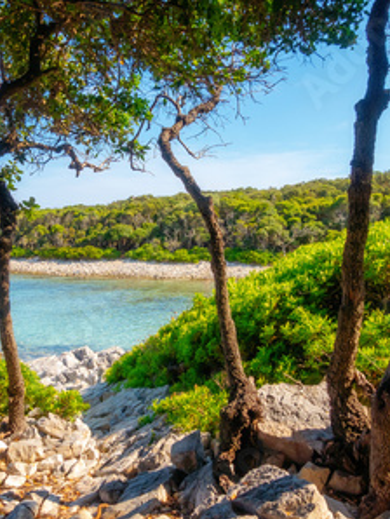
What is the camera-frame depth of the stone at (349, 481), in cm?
308.8
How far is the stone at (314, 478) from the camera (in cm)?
315.0
